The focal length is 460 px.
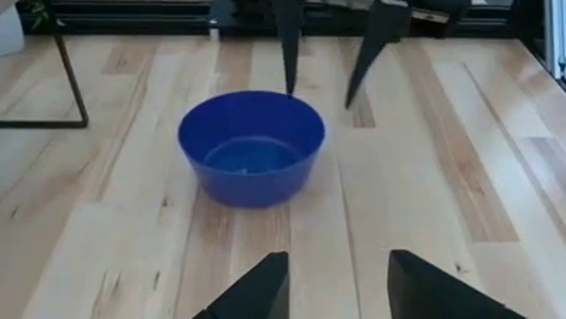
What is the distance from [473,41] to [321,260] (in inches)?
17.42

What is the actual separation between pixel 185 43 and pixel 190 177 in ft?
0.903

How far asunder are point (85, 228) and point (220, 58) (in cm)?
29.7

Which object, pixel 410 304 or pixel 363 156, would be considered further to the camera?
pixel 363 156

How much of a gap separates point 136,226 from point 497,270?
274mm

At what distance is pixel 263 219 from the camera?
14.36 inches

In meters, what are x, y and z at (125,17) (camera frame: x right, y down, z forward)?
(-0.211, -0.190, 0.641)

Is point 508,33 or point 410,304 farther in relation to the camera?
point 508,33

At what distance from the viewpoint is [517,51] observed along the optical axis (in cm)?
60.5

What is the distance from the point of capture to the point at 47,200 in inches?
15.05

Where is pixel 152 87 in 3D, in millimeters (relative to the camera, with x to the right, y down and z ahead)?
(-146, -80, 528)

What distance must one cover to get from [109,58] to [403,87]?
0.356 metres

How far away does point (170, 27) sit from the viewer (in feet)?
2.080

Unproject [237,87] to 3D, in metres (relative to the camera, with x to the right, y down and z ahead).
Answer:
(-0.051, -0.081, 0.528)

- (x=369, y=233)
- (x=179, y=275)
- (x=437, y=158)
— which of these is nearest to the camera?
(x=179, y=275)

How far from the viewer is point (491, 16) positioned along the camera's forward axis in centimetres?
64.2

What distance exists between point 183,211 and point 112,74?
25.8 centimetres

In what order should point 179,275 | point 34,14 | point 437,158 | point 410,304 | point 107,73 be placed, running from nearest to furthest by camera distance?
point 410,304
point 179,275
point 437,158
point 107,73
point 34,14

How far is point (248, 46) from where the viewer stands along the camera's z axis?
612 mm

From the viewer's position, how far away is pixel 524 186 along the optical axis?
1.294 ft

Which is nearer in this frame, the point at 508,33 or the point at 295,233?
the point at 295,233

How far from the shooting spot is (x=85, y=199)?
384mm

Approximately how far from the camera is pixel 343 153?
16.96 inches
